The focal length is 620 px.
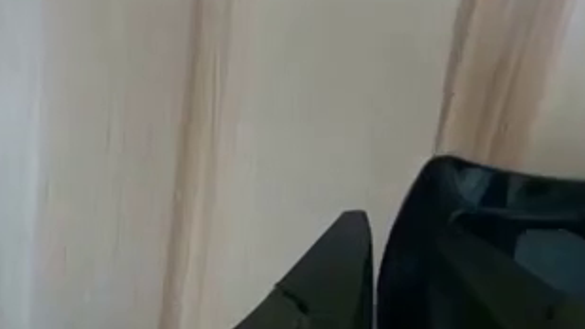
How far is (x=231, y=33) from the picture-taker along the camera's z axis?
0.128 meters

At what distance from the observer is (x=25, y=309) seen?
0.498ft

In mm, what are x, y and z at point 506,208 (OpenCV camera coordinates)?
(45, 9, 126)

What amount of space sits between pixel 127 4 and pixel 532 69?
0.085 metres

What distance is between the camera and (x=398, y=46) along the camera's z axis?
4.90 inches

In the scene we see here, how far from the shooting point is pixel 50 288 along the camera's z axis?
149 mm

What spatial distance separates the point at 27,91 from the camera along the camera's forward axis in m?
0.137

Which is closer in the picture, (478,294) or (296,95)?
(478,294)

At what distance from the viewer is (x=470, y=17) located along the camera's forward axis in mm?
121

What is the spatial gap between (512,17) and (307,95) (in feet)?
0.148

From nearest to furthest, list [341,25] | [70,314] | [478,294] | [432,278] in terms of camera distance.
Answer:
[478,294], [432,278], [341,25], [70,314]

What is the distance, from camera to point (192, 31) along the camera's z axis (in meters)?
0.129

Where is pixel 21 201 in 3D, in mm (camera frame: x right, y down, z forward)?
(-60, 8, 144)

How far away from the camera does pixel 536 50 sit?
0.398ft

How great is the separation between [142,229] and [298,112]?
0.045m

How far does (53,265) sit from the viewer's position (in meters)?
0.148

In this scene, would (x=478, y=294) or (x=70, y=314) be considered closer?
(x=478, y=294)

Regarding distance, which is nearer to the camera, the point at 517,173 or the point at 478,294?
the point at 478,294

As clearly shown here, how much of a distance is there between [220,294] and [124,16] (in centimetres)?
6.5

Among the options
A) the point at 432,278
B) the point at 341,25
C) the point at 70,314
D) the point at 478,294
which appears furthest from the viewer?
the point at 70,314

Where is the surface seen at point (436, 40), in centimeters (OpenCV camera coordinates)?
(3.0, -2.6, 12.3)

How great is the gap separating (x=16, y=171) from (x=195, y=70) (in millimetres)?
47
